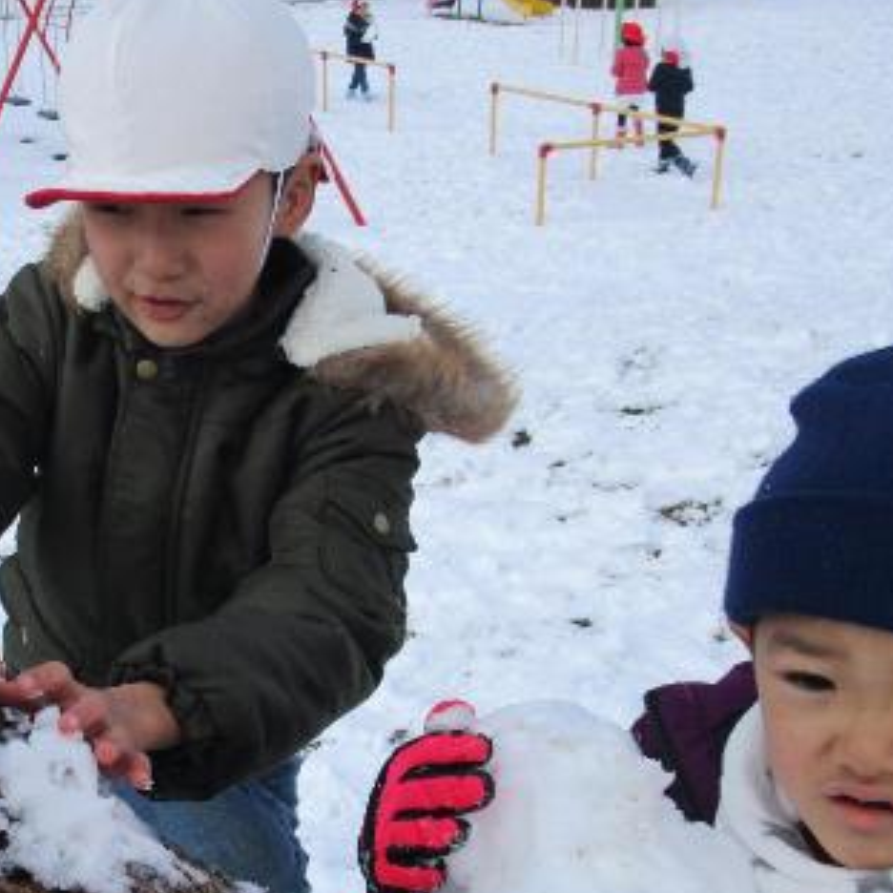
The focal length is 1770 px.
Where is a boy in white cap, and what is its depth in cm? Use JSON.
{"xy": [178, 436], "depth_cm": 129.2}
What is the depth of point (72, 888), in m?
0.984
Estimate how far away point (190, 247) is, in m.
1.206
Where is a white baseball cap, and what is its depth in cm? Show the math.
Pixel: (181, 93)
Endpoints: (24, 198), (301, 32)
Apparent size = √((301 - 24)² + (198 - 32)²) = 323 px
Physical size ≈ 21.2 cm
Depth = focal length · physical size / apparent size = 1770 · 21.2 / 323 = 116.2 cm
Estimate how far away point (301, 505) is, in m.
1.235
